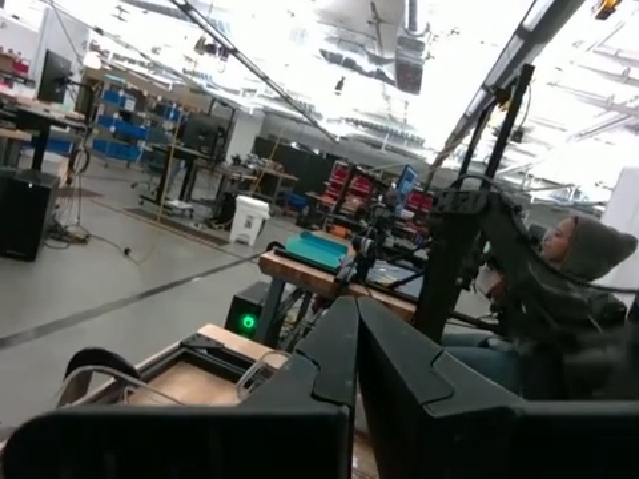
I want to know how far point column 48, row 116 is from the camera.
368.1 centimetres.
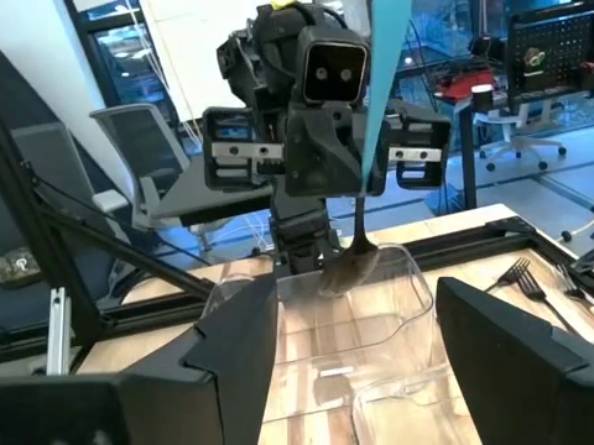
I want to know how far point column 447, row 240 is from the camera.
68.3 centimetres.
